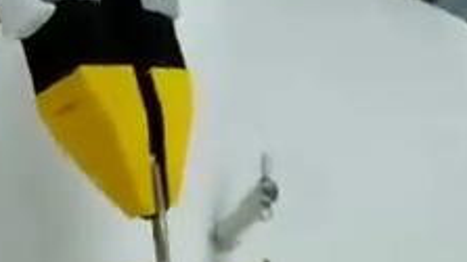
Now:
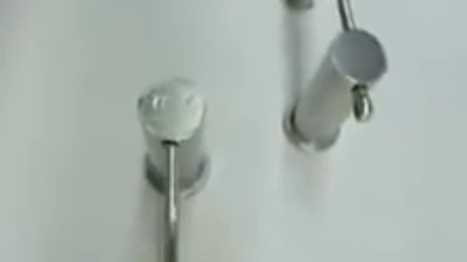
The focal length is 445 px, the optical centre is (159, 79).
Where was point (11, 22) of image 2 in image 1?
out of view
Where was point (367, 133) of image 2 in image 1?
out of view
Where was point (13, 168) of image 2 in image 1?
out of view
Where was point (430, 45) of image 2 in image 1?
out of view
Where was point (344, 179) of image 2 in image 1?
out of view
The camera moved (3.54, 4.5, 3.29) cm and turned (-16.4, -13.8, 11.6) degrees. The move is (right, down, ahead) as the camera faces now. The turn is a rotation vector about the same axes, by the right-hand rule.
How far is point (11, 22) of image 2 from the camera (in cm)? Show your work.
In image 1: out of view, so can't triangulate
Estimated depth ≈ 22.1 cm
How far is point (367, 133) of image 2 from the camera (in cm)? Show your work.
In image 1: out of view, so can't triangulate
Estimated depth ≈ 18.3 cm
